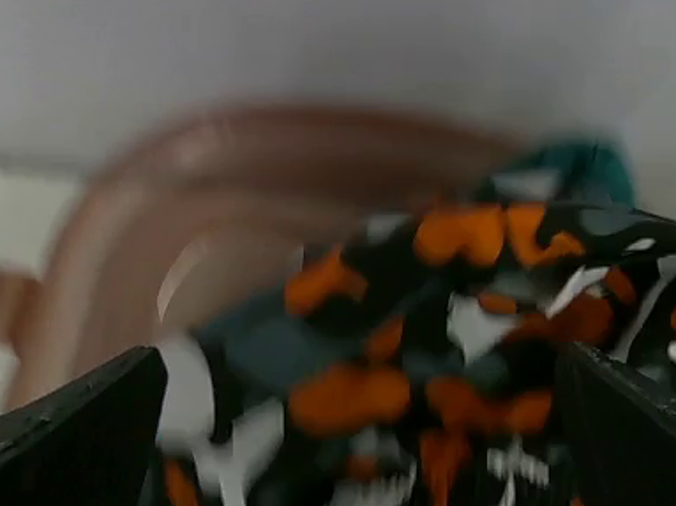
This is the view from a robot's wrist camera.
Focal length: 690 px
Farther one, pixel <76, 129> or pixel <604, 52>?
pixel <76, 129>

Relative to the camera, is pixel <30, 178> farther off than pixel <403, 159>? (yes/no)
yes

What's the spatial distance between pixel <583, 388> and pixel <30, 178>? [inches] No need to be exact. Just the number.
17

Camera distance of pixel <583, 388>? [inches] No need to be exact. Just the number.
5

What's the range from the camera to pixel <408, 402>? [inches] No need to be exact. Just the number.
9

Between pixel <604, 52> and pixel <76, 129>, what's the distance? [inches] No need to be exact. Just the number.
11

